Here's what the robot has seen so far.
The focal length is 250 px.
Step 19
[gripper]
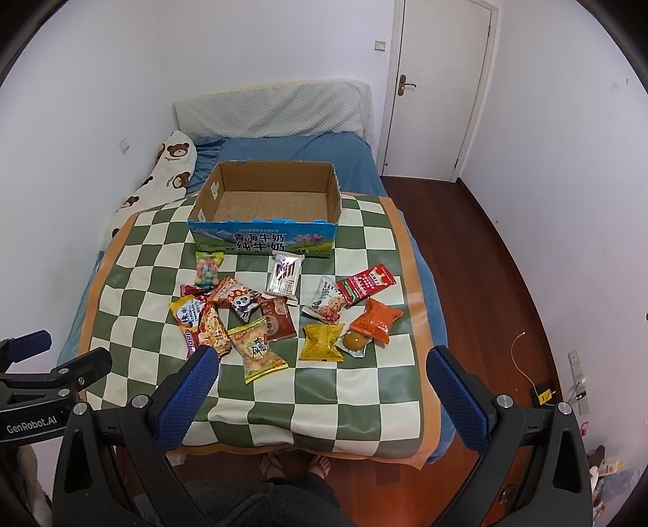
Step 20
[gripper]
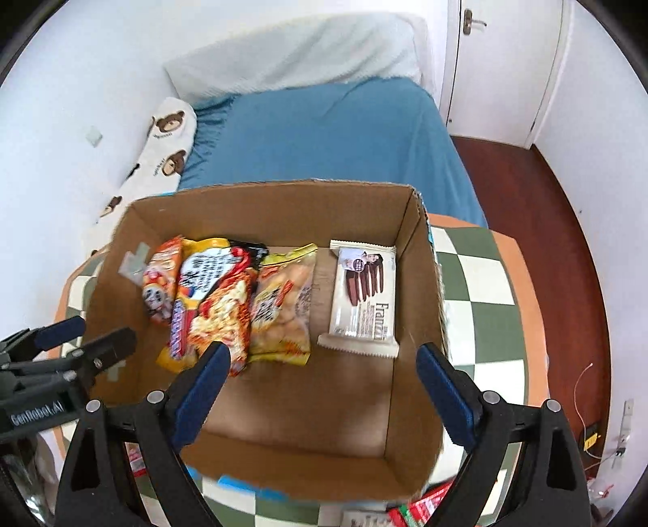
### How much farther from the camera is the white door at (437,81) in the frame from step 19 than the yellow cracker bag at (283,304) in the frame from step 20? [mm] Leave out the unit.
1180

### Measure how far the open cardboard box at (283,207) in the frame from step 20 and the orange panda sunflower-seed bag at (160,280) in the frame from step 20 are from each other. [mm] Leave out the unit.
171

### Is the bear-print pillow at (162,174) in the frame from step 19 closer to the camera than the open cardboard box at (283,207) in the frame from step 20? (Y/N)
N

